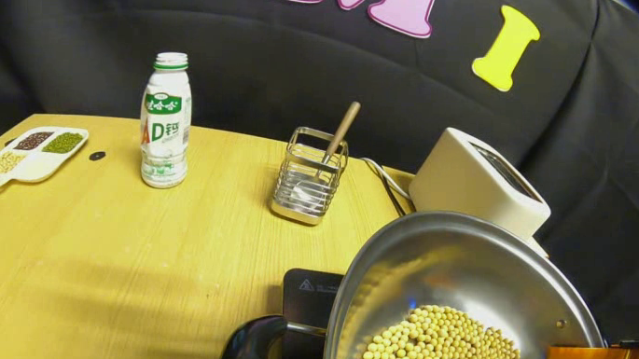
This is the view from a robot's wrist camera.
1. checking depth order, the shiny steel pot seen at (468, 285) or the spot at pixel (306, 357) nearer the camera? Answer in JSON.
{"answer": "spot at pixel (306, 357)"}
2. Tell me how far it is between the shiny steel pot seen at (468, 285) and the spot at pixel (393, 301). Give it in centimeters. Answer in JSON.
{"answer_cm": 8.5}
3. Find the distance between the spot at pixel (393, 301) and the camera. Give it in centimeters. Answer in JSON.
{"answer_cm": 20.3}
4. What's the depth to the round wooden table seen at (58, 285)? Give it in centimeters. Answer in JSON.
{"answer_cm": 18.9}
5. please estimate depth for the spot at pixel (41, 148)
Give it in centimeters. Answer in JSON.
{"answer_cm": 32.8}
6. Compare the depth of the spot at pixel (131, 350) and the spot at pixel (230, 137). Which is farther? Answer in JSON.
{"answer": "spot at pixel (230, 137)"}
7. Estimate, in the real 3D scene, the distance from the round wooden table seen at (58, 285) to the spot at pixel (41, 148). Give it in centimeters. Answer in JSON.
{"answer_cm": 30.3}
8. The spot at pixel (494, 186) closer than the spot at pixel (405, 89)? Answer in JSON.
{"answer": true}
